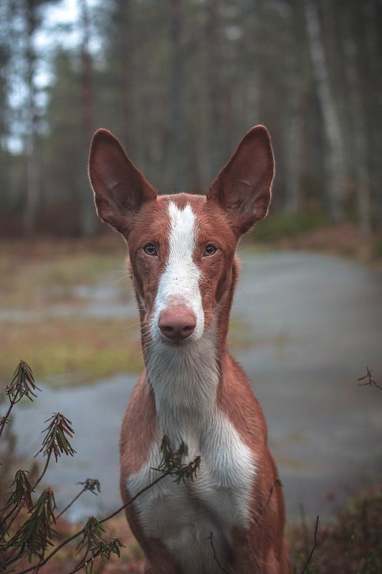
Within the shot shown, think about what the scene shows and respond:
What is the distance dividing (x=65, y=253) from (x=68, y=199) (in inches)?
486

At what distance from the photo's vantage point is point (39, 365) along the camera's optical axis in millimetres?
8641

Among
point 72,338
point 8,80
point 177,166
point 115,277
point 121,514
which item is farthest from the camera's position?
point 8,80

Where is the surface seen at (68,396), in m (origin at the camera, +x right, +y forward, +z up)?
(-1.44, 7.35, -1.28)

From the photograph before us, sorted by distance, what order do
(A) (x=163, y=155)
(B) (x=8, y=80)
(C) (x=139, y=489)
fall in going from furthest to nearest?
(A) (x=163, y=155) > (B) (x=8, y=80) > (C) (x=139, y=489)

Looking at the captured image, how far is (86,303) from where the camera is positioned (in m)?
13.9

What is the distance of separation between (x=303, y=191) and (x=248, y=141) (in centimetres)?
3097

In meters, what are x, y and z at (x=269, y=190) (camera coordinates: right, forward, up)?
(0.37, 2.91, 0.45)

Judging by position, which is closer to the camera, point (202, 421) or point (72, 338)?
point (202, 421)

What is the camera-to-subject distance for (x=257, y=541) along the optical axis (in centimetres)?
266

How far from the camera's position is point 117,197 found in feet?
9.52

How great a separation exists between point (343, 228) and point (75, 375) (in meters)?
14.8

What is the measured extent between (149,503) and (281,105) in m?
38.9

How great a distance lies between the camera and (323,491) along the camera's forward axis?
4.73 meters

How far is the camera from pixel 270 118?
138ft

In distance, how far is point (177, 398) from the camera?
8.85 ft

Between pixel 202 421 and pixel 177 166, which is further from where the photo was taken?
pixel 177 166

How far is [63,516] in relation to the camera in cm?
454

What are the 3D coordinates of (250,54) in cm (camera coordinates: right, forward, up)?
(274, 2889, 1069)

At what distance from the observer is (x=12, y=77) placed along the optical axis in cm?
3638

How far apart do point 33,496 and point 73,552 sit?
86cm

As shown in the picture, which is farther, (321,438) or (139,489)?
(321,438)

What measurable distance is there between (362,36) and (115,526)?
2704 cm
